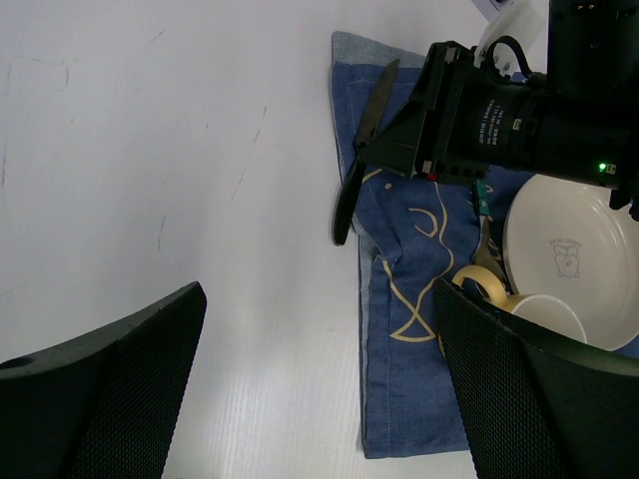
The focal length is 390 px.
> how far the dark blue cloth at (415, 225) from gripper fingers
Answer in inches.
8.4 inches.
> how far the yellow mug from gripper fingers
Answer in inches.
9.2 inches.
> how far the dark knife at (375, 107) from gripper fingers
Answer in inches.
11.0 inches.
